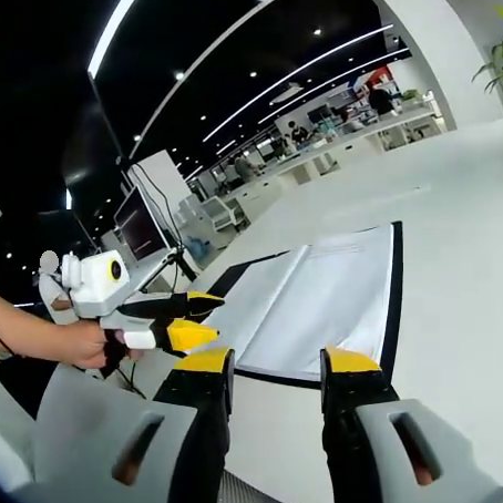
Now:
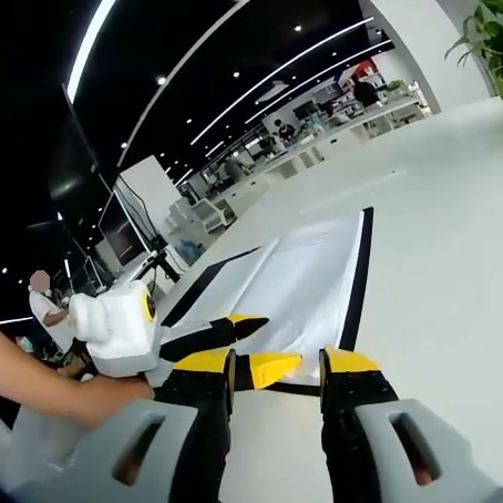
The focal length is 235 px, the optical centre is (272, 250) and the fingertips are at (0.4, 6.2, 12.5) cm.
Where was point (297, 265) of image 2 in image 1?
[332, 272]
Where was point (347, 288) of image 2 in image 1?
[385, 299]
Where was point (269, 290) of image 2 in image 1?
[305, 295]
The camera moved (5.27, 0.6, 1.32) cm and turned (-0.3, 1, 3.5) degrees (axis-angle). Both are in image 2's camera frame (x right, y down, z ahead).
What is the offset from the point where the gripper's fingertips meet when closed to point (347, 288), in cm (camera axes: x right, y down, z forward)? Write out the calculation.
In image 1: (385, 299)
Lens distortion: too large to triangulate
Depth by eye ≈ 24.0 cm
Right of the camera ≈ 8.0 cm
Down from the camera ≈ 4.1 cm
From the fingertips = (right, down, depth) − fingertips = (8.0, 4.1, 24.0) − (0.4, 6.2, 12.5) = (7.6, -2.1, 11.5) cm
Would closing now pinch that exact spot? no
